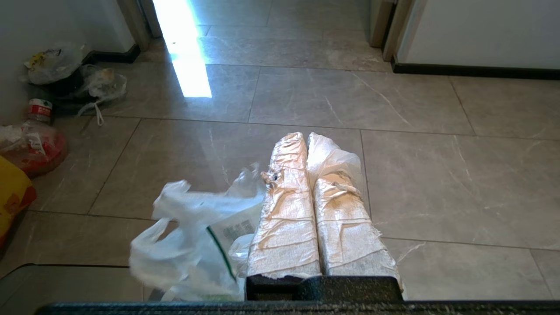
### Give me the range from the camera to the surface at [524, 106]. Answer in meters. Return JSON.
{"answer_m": 1.136}

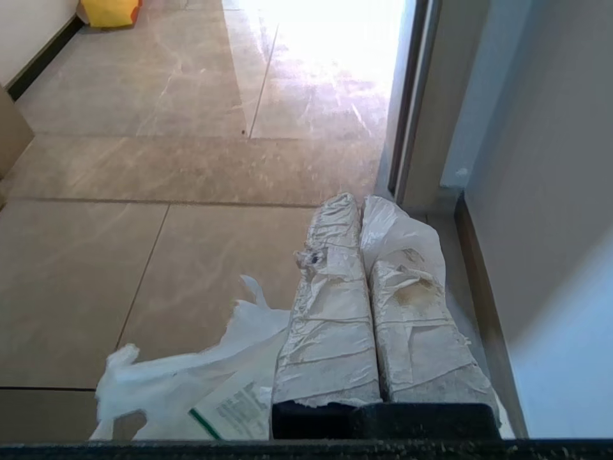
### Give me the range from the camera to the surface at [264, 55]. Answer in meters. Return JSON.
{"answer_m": 1.496}

